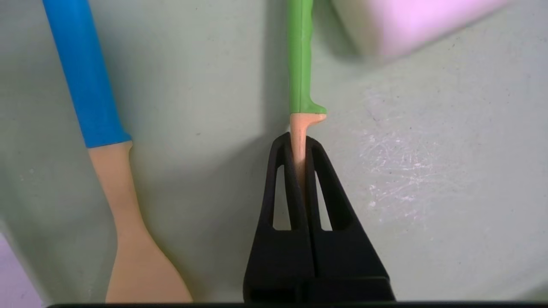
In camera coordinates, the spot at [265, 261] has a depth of 7.1 cm.
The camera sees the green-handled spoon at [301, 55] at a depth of 11.5 cm.
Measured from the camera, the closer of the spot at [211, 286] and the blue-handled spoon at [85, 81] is the blue-handled spoon at [85, 81].
